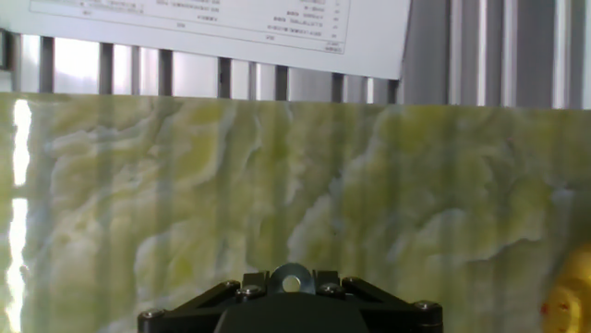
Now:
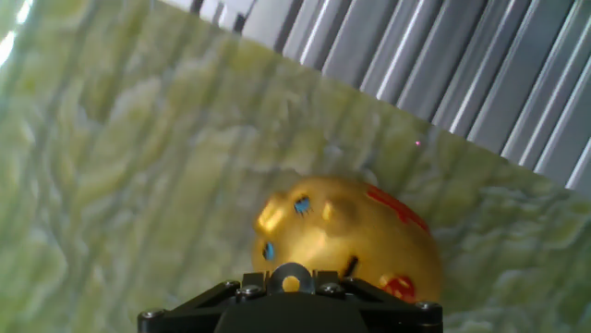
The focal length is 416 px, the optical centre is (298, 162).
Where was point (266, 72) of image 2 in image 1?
[447, 137]
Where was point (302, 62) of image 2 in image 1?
[483, 107]
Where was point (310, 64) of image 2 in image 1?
[493, 105]
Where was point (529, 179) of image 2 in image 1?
out of view
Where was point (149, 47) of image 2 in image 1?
[304, 167]
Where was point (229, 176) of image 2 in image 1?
[453, 279]
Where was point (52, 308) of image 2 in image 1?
out of view
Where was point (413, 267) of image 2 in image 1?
out of view
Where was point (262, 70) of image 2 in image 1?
[442, 136]
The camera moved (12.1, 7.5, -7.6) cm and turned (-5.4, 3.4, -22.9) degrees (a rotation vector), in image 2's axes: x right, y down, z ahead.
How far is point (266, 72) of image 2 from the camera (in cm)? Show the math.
Same point in image 1: (447, 137)
Lens distortion: small
Without the rotation = (447, 137) rotated by (5.4, -3.4, 22.9) degrees = (426, 154)
Parallax in x = 426 − 266 = 160 px
Pixels from centre = 426 − 298 = 128 px
Depth = (focal length × move right − pixels from centre × move ahead) ÷ parallax = (416 × 12.1 − 128 × (-7.6)) ÷ 160 = (5033.6 − (-972.8)) ÷ 160 = 6006.4 ÷ 160 = 37.5 cm
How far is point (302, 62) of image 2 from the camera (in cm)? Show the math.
Same point in image 1: (483, 107)
Lens distortion: small
Without the rotation = (483, 107) rotated by (5.4, -3.4, 22.9) degrees = (470, 140)
Parallax in x = 470 − 302 = 168 px
Pixels from centre = 470 − 298 = 172 px
Depth = (focal length × move right − pixels from centre × move ahead) ÷ parallax = (416 × 12.1 − 172 × (-7.6)) ÷ 168 = (5033.6 − (-1307.2)) ÷ 168 = 6340.8 ÷ 168 = 37.7 cm
